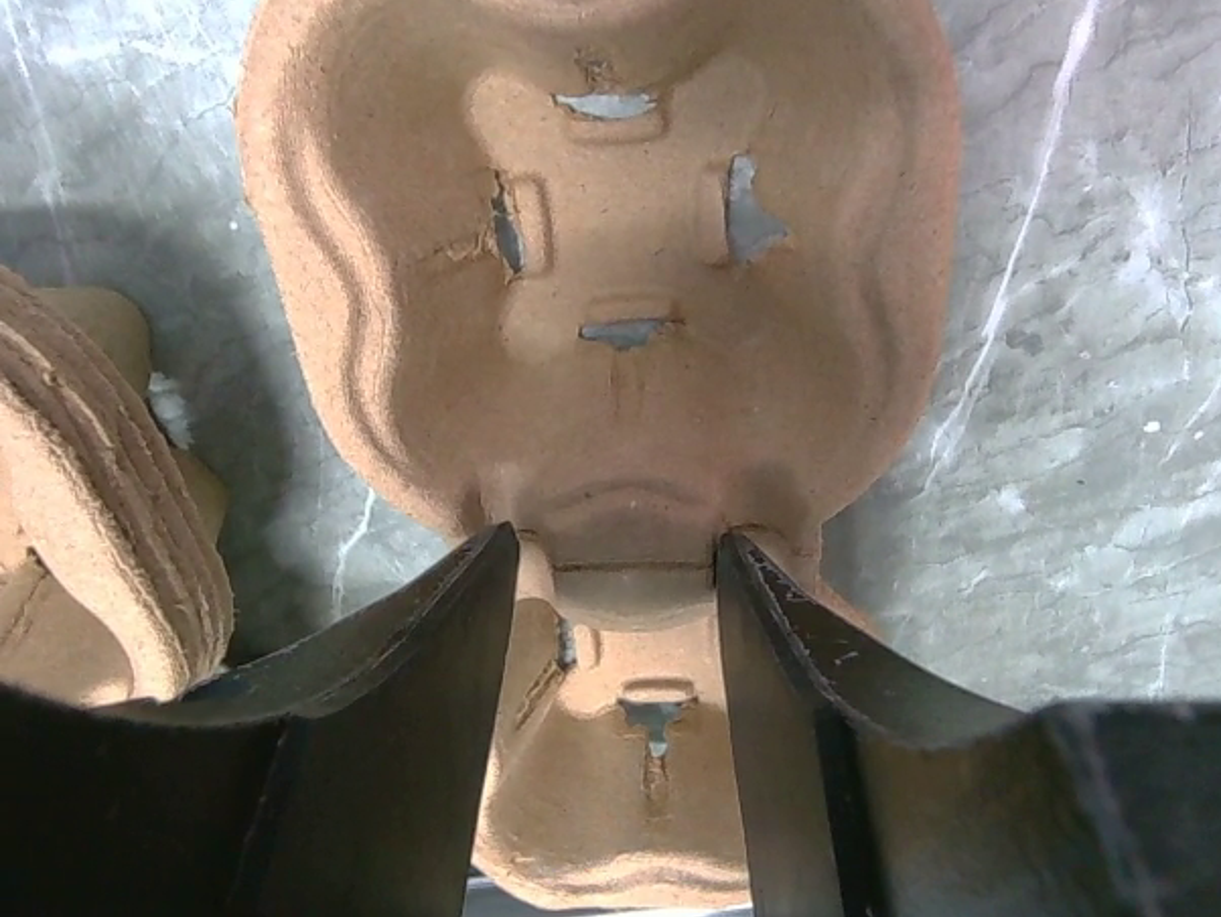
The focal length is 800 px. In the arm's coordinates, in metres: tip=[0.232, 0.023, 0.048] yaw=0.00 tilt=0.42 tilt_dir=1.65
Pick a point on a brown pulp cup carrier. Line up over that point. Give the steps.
Brown pulp cup carrier: at (416, 132)
Where the gripper would land: (614, 545)
Gap right in the picture: about -0.033 m
Gap up in the picture: about 0.072 m
Picture right, in the arm's axes = (cos(yaw), sin(yaw)) = (cos(0.00), sin(0.00)) = (1.000, 0.000)
Picture up, in the arm's axes = (-sin(yaw), cos(yaw)) = (0.000, 1.000)
Move = gap right * picture right + gap up * picture up = -0.033 * (1.000, 0.000) + 0.072 * (0.000, 1.000) = (-0.033, 0.072) m
New position = tip + move = (0.232, 0.023) + (-0.033, 0.072) = (0.199, 0.095) m
Length of the move = sqrt((-0.033)^2 + 0.072^2) = 0.079 m
Lined up before the move (within 0.02 m)? 0.079 >= 0.02, so no
